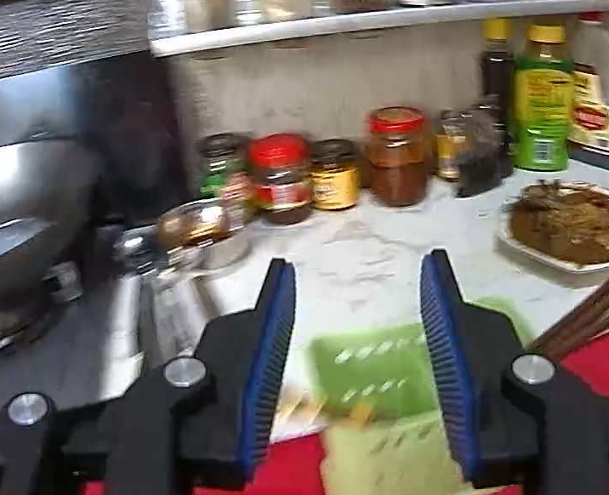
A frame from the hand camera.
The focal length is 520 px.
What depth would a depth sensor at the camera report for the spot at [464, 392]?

About 79 mm from the camera.

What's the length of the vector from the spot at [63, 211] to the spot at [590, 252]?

They're about 587 mm apart.

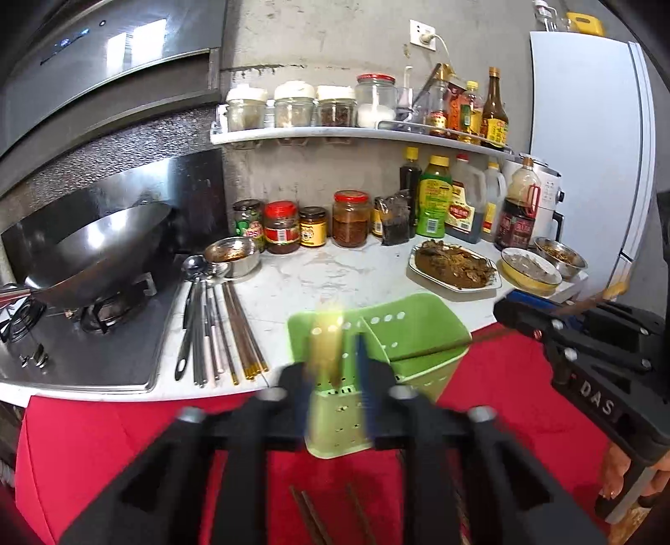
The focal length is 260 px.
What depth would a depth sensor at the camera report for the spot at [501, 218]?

About 648 mm from the camera.

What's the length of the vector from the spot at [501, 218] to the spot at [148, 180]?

They're about 970 mm apart.

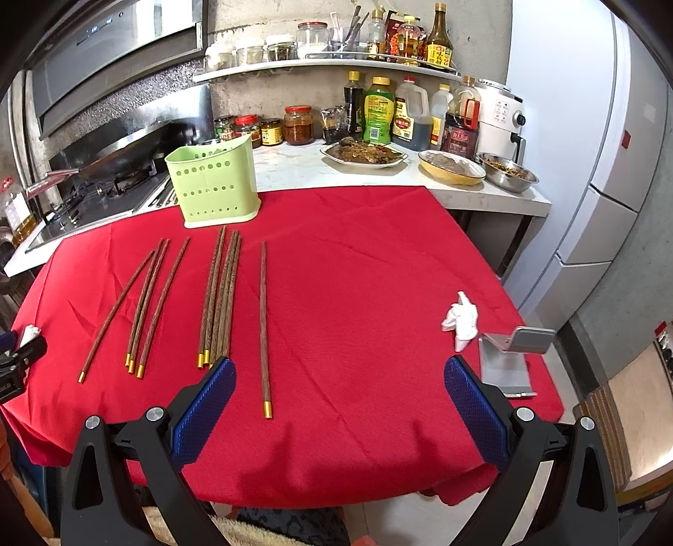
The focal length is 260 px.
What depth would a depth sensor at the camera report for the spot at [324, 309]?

About 291 mm from the camera.

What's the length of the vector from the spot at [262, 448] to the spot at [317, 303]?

They're about 170 mm apart.

